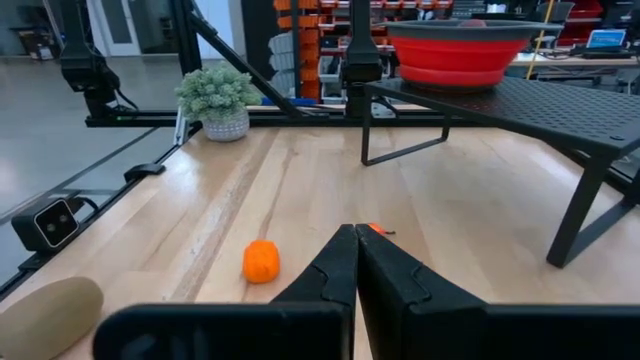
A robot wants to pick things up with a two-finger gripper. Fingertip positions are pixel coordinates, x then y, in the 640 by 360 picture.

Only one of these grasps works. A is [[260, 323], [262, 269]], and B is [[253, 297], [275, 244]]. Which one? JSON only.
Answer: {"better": "B", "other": "finger_hits_object"}

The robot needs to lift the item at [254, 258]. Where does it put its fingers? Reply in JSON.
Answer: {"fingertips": [[235, 268], [290, 269]]}

